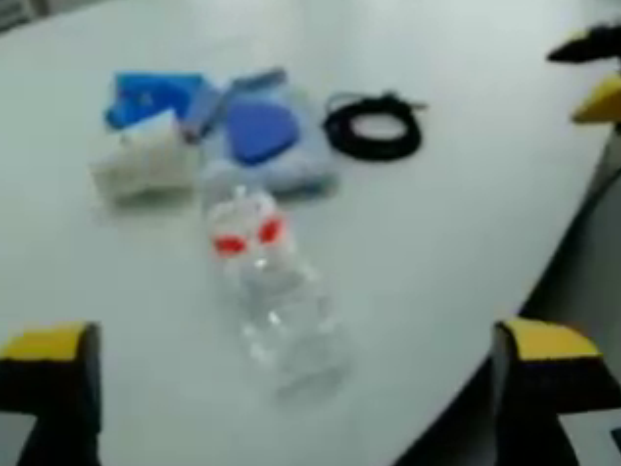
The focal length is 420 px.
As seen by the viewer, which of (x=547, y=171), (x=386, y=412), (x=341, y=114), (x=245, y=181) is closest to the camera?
(x=386, y=412)

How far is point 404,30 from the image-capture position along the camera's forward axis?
0.703 m

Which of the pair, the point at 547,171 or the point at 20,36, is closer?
the point at 547,171

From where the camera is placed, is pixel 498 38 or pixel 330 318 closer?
pixel 330 318

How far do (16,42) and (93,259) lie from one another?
0.796m

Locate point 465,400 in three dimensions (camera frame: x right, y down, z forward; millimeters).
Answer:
(96, 109, 236)

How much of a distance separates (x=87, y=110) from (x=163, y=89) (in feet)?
0.450

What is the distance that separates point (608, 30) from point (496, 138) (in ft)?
0.622

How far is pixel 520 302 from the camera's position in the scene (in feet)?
0.908

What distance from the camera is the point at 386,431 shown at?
217 millimetres

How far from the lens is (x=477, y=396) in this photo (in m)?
0.239

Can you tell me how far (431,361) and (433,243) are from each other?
10.5 centimetres

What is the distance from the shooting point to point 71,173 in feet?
1.230

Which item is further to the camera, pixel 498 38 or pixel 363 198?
pixel 498 38

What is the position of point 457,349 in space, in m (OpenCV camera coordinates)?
(0.094, 0.078, 0.253)

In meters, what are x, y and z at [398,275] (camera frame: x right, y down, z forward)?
(0.064, 0.032, 0.299)

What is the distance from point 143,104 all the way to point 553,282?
447 millimetres

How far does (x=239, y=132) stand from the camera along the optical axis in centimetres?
41.1

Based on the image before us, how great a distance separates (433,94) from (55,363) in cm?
52.0

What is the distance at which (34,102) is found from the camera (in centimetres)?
49.1

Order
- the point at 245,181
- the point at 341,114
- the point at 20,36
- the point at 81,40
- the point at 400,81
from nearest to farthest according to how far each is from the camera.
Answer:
the point at 245,181 < the point at 341,114 < the point at 400,81 < the point at 81,40 < the point at 20,36

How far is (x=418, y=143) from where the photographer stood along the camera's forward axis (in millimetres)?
412

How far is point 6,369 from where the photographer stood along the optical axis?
0.079 m
